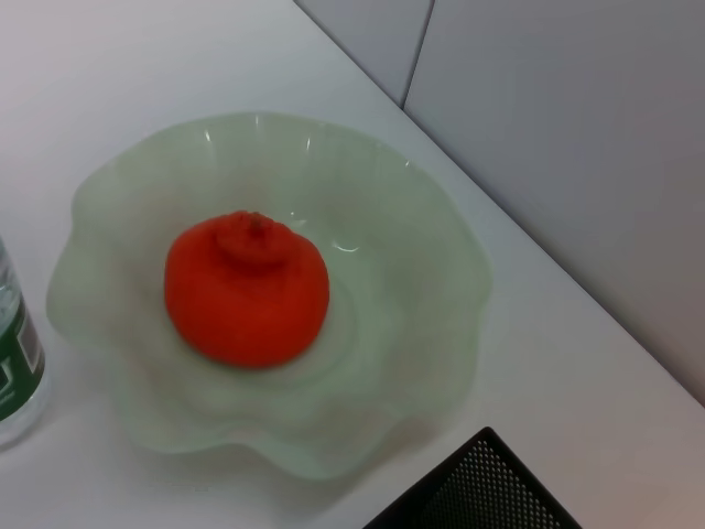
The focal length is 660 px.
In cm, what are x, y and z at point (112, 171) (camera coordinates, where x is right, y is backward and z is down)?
(-13.0, -35.5, -5.0)

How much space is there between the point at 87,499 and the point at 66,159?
0.223m

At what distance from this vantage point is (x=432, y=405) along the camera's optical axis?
0.310 metres

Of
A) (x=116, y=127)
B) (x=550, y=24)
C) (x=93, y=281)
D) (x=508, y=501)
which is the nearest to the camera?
(x=508, y=501)

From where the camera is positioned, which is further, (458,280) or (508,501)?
(458,280)

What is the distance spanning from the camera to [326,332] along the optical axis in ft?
1.236

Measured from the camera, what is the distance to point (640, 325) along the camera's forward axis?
0.419m

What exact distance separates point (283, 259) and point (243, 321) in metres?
0.036

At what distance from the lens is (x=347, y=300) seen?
1.293 feet

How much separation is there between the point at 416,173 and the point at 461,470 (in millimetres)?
197

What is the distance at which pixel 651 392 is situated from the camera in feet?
1.303

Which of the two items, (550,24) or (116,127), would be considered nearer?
(550,24)

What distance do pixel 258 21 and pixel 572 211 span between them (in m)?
0.308

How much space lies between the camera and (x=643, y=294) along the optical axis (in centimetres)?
40.7

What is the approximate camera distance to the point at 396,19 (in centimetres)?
48.1

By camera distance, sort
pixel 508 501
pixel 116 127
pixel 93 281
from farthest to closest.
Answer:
1. pixel 116 127
2. pixel 93 281
3. pixel 508 501

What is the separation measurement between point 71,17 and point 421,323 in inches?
14.64

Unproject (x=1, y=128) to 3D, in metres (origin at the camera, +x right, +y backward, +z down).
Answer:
(-0.232, -0.436, -0.089)

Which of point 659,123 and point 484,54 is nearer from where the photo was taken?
point 659,123

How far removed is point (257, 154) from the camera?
40.6 centimetres

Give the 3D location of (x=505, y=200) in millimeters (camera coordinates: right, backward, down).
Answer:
(101, -465, -46)

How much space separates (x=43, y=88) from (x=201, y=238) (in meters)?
0.218

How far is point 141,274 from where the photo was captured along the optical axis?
35.9cm
